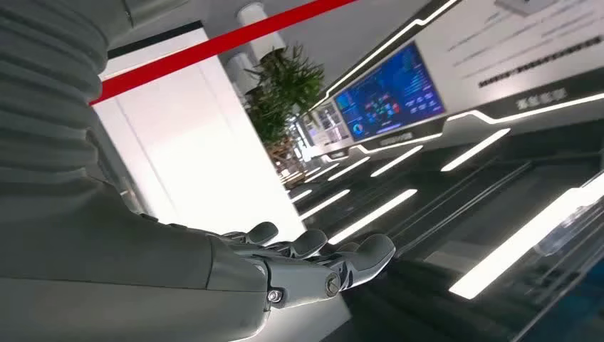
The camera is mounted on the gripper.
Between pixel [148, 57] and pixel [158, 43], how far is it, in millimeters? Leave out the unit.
133
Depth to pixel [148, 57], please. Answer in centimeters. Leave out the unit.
218.7
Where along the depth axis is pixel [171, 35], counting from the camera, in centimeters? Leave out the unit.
230.0
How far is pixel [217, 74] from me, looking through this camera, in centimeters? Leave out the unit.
277.1
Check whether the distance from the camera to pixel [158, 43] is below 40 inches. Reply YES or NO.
NO.
